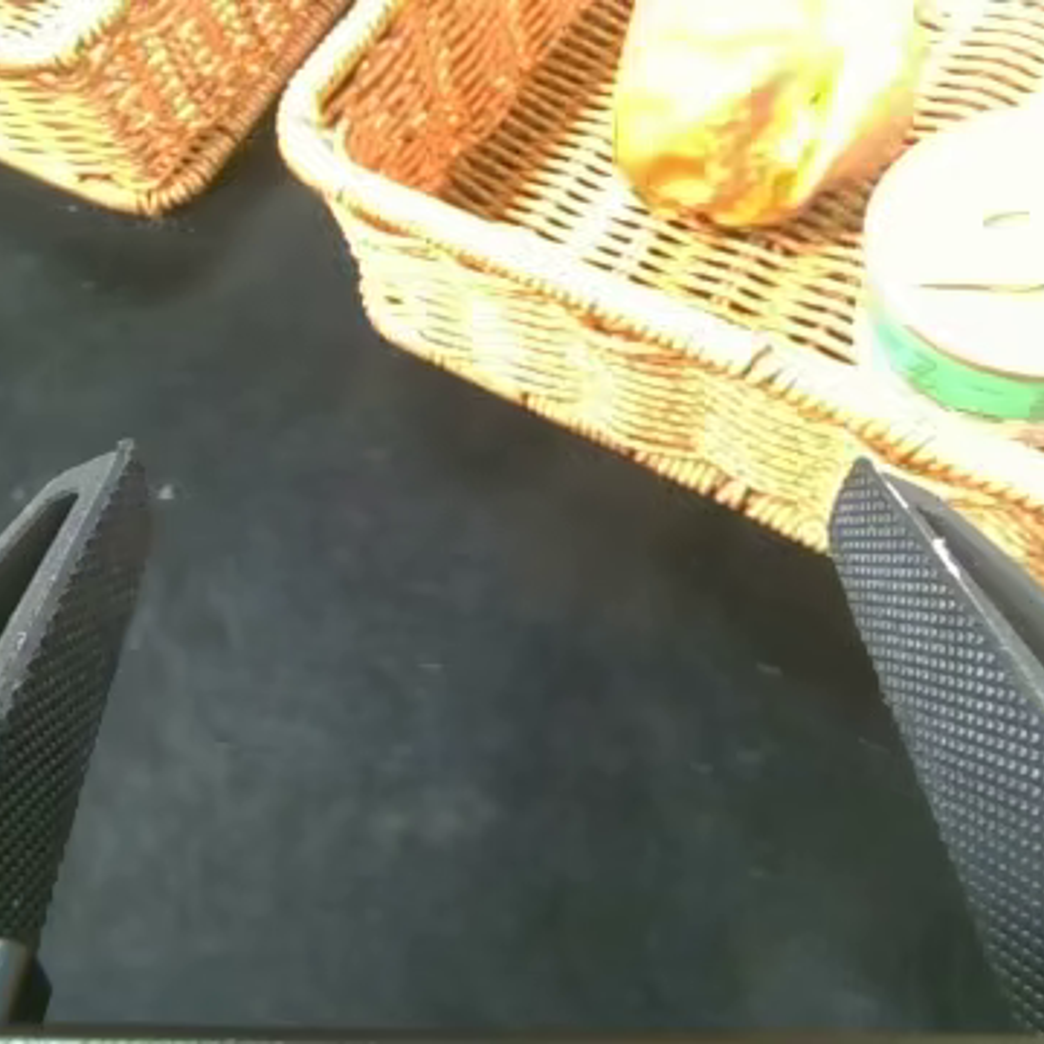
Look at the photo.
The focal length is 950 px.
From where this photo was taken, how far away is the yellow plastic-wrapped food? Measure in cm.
19.7
